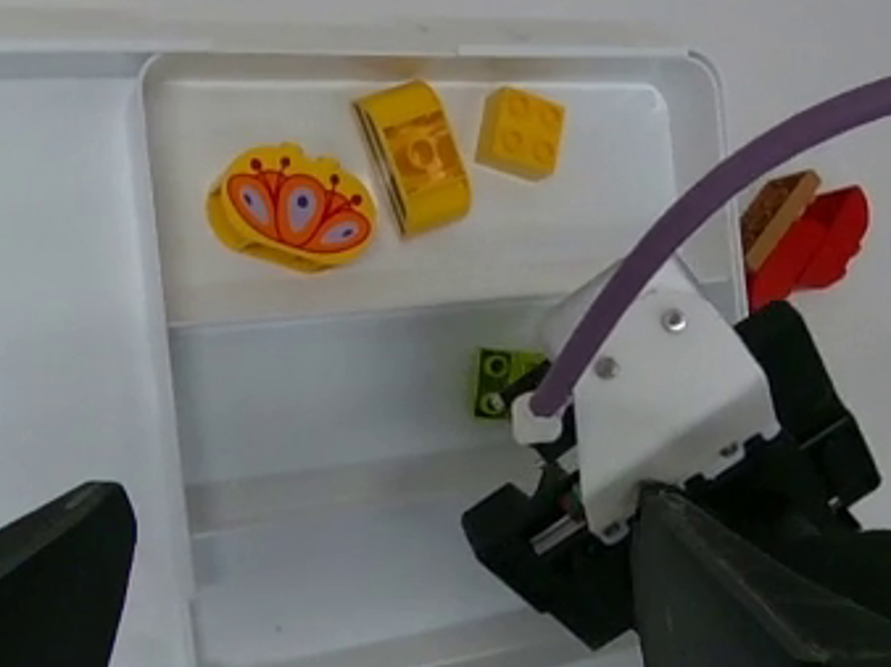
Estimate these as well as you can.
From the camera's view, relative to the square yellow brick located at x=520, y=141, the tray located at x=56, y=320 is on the left.
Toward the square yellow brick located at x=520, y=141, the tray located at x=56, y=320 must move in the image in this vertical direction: up.
